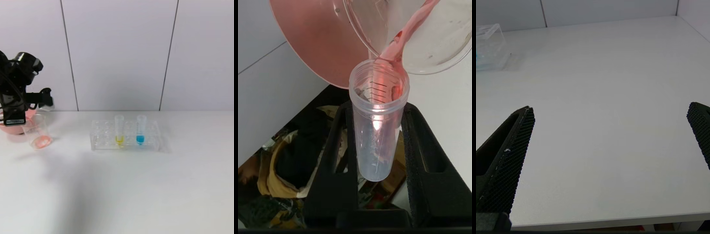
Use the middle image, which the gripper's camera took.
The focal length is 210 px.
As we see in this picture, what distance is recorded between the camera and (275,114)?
0.63 m

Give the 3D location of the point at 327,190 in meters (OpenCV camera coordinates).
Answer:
(-0.010, 0.026, 0.075)

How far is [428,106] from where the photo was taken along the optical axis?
309mm

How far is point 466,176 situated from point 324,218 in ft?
1.24

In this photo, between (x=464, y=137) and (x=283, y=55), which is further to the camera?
(x=283, y=55)

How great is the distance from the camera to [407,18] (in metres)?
0.23

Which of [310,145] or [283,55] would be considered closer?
[283,55]

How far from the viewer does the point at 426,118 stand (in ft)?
1.09

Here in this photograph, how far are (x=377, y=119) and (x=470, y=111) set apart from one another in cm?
20.1

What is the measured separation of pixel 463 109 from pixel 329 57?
0.632ft

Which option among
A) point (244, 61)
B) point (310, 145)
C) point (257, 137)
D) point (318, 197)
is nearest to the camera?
point (318, 197)

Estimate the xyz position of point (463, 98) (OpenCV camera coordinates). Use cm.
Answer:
(13.6, -2.3, 25.6)

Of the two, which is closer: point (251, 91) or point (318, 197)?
point (318, 197)

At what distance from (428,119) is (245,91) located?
36.5 centimetres

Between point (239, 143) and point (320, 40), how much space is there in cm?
42.2

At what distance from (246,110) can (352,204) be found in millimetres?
493

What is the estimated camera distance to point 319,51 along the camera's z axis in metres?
0.29

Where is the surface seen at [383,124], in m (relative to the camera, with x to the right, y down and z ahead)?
(0.016, 0.004, 0.117)

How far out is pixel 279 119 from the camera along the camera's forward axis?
692mm

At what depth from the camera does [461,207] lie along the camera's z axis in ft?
0.21

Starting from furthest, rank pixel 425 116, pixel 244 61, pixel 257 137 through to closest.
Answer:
pixel 257 137
pixel 244 61
pixel 425 116

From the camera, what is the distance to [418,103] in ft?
1.05

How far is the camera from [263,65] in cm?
42.7
